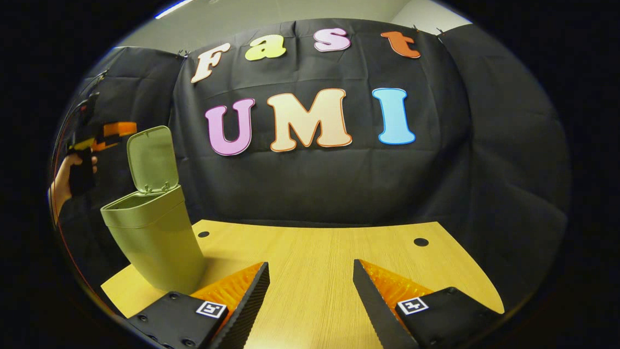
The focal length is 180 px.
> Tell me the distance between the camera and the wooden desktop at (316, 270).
39.2 centimeters
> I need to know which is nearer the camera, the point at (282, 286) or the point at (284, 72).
the point at (282, 286)
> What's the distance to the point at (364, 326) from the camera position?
20.0 centimeters
